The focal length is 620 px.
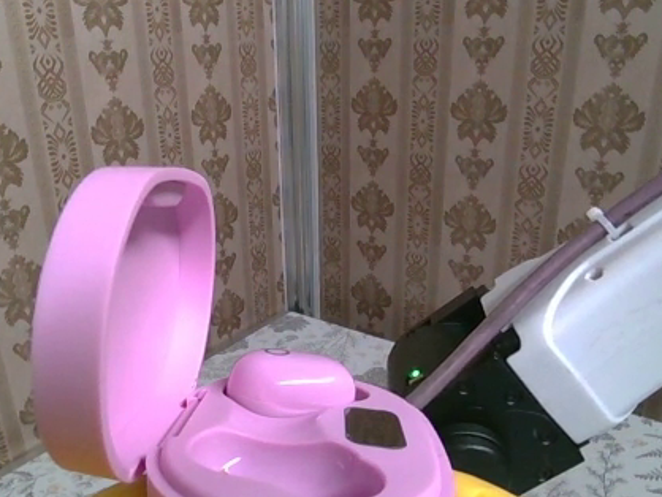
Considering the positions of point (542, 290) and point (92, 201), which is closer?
point (92, 201)

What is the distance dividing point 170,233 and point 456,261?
0.73m

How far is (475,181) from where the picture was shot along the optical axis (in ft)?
2.52

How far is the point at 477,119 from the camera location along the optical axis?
74.5 cm

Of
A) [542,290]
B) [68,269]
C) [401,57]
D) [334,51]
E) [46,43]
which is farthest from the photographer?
[334,51]

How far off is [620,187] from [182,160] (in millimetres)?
491

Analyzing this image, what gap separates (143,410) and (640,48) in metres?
0.67

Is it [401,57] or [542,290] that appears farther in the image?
[401,57]

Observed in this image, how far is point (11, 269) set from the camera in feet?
1.92

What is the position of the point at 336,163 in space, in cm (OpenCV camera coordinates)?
(0.6, -11.8, 88.0)

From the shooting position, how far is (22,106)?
1.863ft

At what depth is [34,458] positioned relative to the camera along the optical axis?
24.09 inches

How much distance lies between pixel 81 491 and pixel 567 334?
19.31 inches

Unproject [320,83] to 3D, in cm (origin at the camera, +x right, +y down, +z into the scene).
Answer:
(-1.6, -22.5, 85.9)

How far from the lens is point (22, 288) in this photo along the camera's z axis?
596 millimetres

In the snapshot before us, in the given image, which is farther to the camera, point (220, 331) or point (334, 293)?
point (334, 293)

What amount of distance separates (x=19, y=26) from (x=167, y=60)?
0.576ft

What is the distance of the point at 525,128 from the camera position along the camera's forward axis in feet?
2.35

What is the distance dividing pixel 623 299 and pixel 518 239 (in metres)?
0.55

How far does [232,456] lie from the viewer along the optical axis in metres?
0.08

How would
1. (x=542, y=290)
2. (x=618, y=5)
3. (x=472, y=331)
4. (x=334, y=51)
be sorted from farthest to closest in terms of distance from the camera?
(x=334, y=51), (x=618, y=5), (x=472, y=331), (x=542, y=290)

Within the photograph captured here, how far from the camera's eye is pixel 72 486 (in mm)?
550

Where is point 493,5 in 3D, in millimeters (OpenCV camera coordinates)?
(176, -265, 703)
